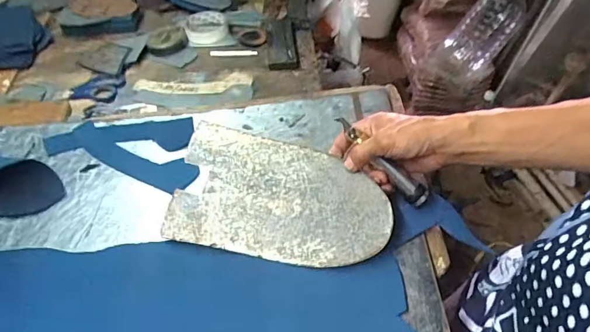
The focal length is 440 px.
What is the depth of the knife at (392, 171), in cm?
52.0
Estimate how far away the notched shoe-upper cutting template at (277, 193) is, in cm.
52.2
